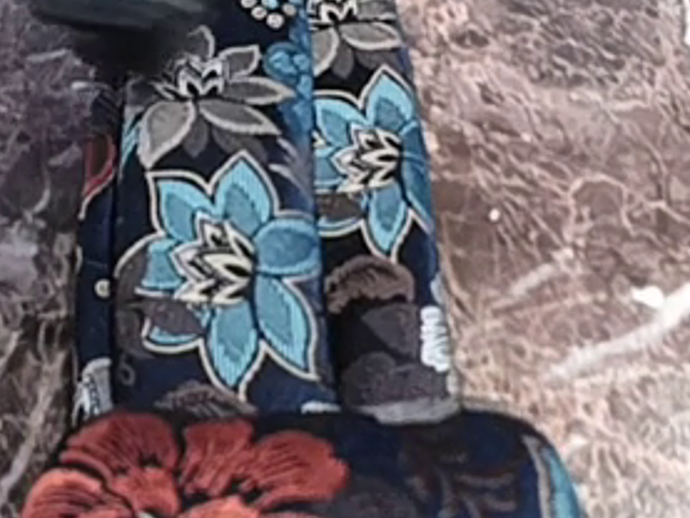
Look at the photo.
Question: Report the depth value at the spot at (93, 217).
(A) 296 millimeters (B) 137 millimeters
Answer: B

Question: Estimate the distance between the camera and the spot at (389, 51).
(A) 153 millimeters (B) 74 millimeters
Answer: A

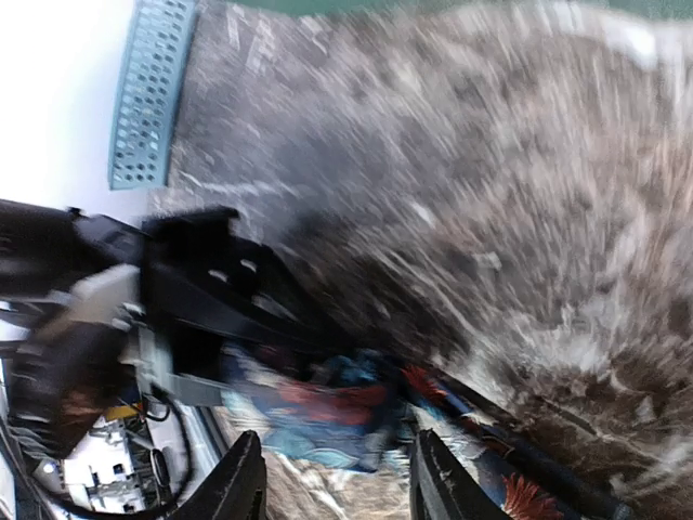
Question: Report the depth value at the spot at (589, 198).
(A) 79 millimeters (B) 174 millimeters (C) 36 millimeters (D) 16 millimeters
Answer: A

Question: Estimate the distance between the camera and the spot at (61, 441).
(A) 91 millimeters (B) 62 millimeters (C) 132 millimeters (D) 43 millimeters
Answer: A

